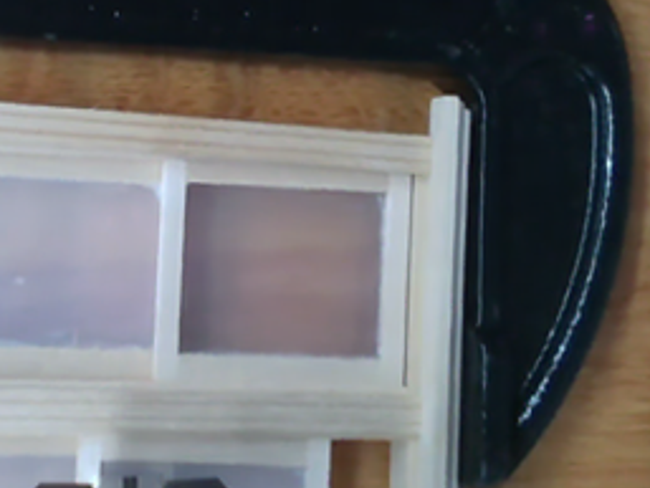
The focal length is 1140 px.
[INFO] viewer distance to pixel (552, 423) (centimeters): 30.4
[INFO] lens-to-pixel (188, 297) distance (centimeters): 26.9
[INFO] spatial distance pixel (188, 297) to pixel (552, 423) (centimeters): 10.0
